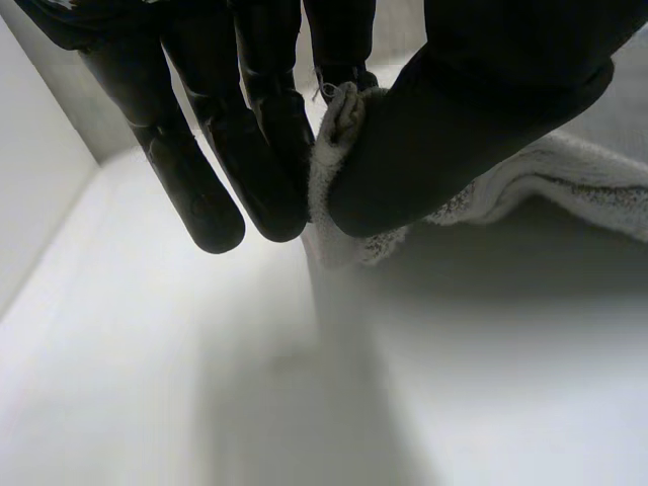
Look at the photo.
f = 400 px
Tell me how far into the scene pixel (5, 296) sits, measured from the camera.
Answer:
~15.5 inches
I need the actual distance from pixel (77, 209) to pixel (212, 302), not the on-screen one.
Answer:
~13.4 inches
Between pixel (35, 134) and pixel (166, 224), what's the distance?
Answer:
~10.1 inches
Distance, pixel (403, 47) to pixel (118, 230)?
Answer:
~21.9 inches
Pixel (212, 302) is how far from the camera?
Answer:
~13.2 inches
Give me the range from the camera to pixel (166, 224).
Answer:
~18.0 inches
What's the distance from my viewpoint to pixel (403, 47)?
Answer:
~27.5 inches
Let me know the depth of pixel (35, 134).
Answer:
~21.0 inches
